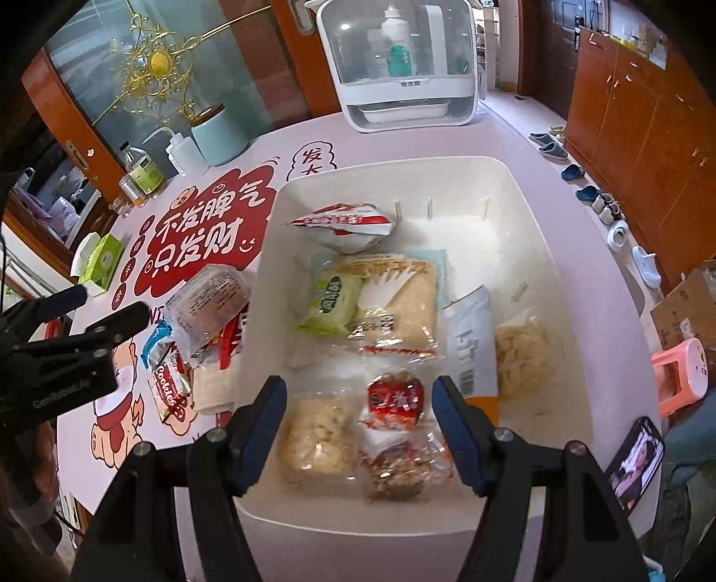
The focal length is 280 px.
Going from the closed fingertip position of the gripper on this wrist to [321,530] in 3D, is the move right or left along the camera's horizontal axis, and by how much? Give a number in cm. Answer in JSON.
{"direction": "left", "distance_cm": 2.4}

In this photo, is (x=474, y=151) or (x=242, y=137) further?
(x=242, y=137)

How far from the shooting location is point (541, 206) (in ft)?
0.974

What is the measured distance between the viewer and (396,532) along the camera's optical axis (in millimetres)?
116

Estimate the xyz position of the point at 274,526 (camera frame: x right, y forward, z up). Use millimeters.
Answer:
(-83, 197, -215)

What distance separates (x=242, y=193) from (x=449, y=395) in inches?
19.08

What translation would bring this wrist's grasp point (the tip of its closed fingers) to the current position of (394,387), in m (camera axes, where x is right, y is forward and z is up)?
(0.026, 0.075, -0.025)

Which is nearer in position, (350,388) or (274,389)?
(274,389)

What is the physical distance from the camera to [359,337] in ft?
0.762

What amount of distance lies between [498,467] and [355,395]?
0.173 meters

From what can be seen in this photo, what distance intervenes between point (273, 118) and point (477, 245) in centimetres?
61.9

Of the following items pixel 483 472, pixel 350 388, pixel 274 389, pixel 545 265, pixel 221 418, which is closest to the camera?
pixel 483 472

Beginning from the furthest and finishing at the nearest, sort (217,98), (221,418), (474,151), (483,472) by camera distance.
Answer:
(217,98), (474,151), (221,418), (483,472)

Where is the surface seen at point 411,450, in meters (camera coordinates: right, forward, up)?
(0.041, 0.188, -0.110)

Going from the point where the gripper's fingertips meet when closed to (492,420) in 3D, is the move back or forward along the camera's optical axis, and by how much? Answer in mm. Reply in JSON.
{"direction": "forward", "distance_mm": 26}

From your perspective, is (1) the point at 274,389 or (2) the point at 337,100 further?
(2) the point at 337,100

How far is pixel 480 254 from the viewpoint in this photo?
0.922 feet

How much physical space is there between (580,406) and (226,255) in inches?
17.37

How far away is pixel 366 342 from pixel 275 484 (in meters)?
0.146

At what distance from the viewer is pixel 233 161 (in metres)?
0.514

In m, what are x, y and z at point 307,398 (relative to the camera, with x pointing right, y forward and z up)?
(-0.045, 0.227, -0.079)

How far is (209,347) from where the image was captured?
279mm

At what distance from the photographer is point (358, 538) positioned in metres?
0.182

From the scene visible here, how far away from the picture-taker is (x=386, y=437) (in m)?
0.213

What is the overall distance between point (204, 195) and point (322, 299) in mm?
433

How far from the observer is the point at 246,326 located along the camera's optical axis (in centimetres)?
19.5

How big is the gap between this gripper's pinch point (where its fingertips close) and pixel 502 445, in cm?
7.5
